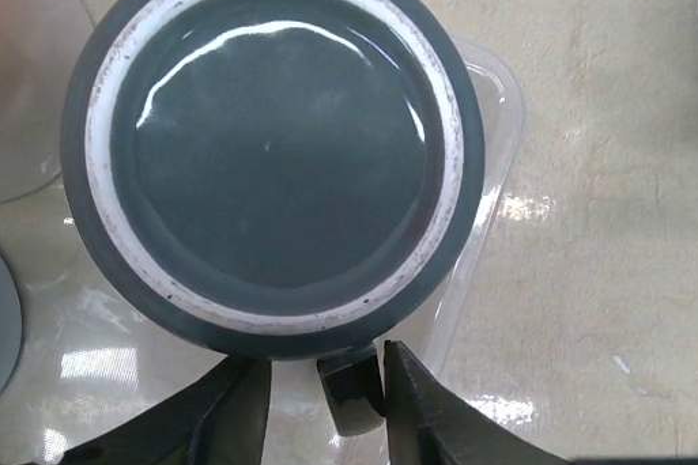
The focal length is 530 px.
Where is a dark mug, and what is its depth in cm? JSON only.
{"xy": [275, 152], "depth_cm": 10.0}
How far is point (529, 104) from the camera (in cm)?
19.4
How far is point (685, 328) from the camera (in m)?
0.207
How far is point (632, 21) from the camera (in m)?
0.195
